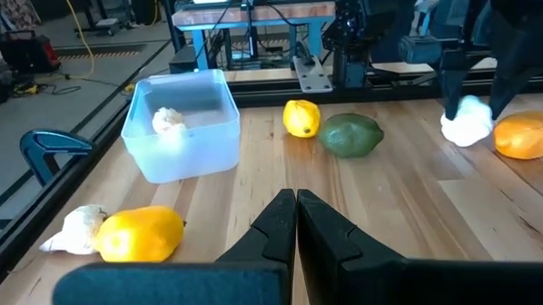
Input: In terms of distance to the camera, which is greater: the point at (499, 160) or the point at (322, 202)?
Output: The point at (499, 160).
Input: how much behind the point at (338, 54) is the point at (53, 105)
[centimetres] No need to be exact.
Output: 227cm.
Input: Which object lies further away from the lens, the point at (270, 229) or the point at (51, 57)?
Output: The point at (51, 57).
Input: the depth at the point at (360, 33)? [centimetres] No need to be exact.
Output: 42cm.
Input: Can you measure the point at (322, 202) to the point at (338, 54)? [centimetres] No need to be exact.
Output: 42cm.
